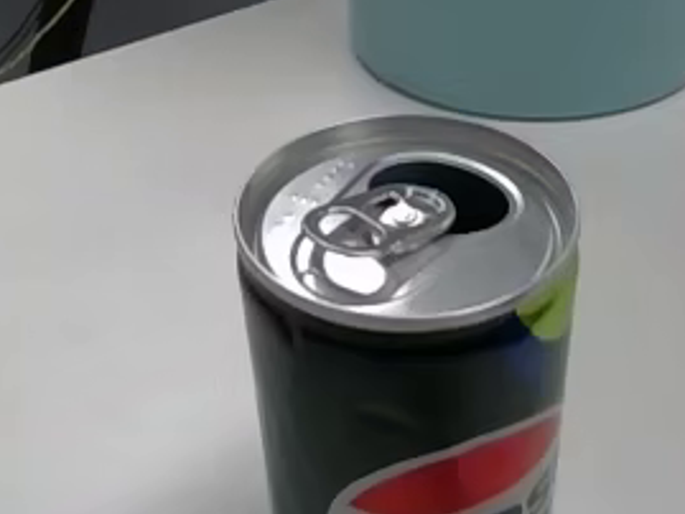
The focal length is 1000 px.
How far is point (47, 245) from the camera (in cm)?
31.6
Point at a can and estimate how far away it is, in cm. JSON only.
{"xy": [411, 332], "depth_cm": 13.3}
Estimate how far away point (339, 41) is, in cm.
42.4
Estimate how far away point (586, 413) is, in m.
0.244
